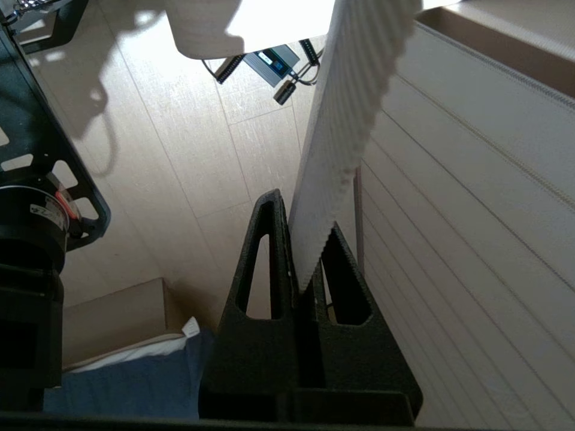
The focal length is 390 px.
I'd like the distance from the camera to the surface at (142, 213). ~118.0 cm.
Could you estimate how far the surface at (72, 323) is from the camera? ~126.2 cm.
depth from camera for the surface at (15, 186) ~34.1 cm.
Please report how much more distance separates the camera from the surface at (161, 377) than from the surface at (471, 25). ~79.1 cm.
